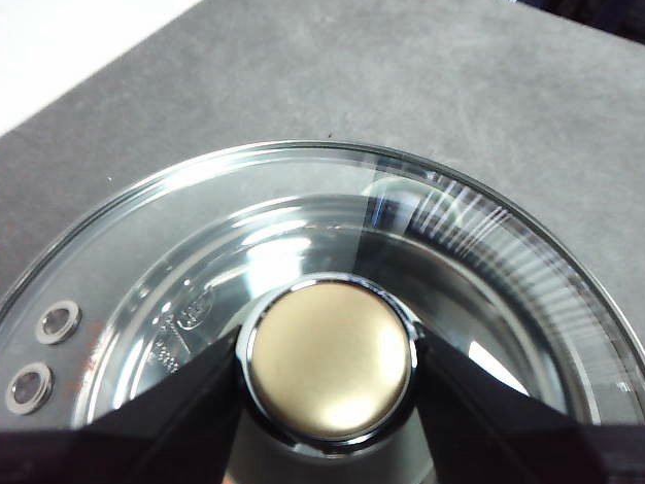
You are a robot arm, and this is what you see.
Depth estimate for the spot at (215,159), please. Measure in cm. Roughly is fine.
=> 20 centimetres.
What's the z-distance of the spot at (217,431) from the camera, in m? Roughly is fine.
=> 0.10 metres.
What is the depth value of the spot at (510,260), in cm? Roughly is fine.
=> 18 centimetres.
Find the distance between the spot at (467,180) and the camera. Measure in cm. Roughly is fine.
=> 19 centimetres.
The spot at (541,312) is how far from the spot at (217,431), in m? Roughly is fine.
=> 0.13 metres.
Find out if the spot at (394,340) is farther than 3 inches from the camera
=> Yes.
